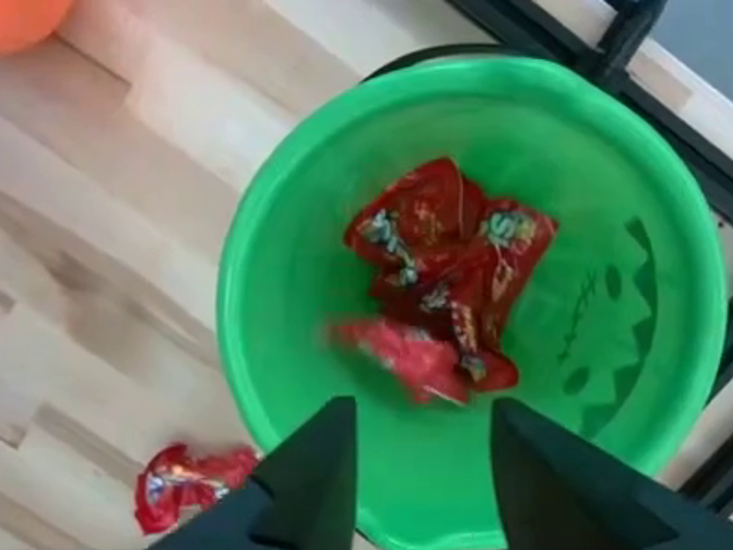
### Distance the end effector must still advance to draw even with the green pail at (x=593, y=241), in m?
Approximately 0.166 meters.

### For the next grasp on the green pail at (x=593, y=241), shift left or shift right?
Right.

